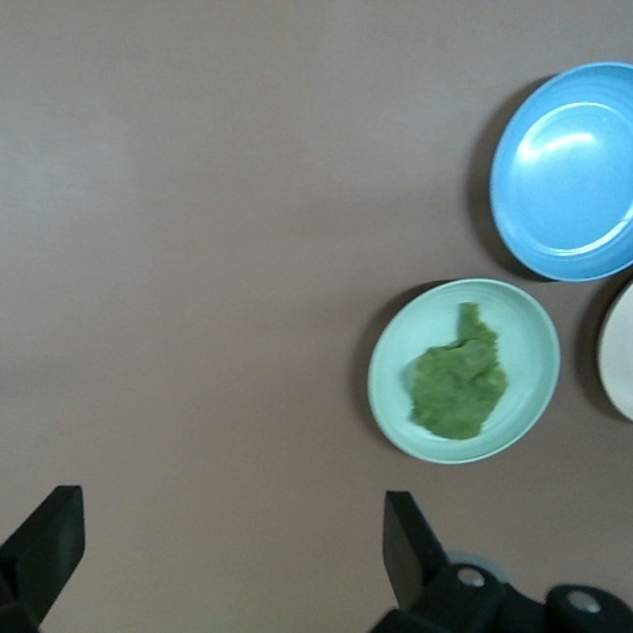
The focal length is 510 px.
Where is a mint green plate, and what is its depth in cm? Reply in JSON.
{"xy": [425, 323], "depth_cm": 51.2}
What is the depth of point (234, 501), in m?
0.552
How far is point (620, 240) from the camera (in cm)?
50.2
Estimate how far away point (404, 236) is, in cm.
49.9
